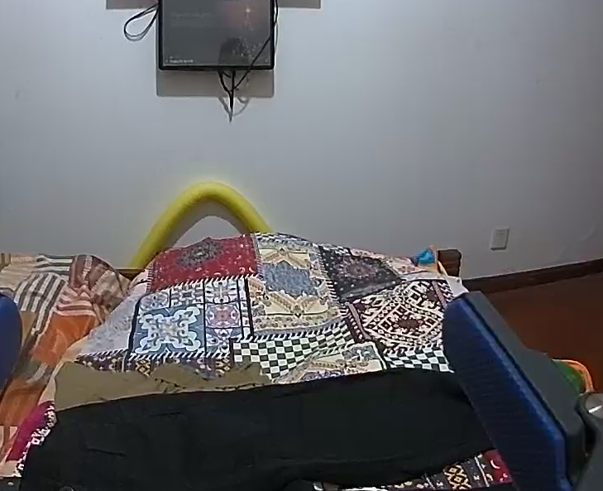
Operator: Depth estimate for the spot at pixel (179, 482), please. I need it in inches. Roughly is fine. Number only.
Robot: 19
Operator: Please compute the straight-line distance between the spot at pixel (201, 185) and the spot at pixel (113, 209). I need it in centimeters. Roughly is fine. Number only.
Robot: 34
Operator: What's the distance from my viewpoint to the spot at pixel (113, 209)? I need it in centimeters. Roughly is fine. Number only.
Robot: 175
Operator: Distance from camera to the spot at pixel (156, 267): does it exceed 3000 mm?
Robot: No.
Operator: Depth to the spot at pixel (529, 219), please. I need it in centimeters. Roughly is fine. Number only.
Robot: 214
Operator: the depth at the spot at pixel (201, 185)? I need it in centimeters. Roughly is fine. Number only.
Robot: 177
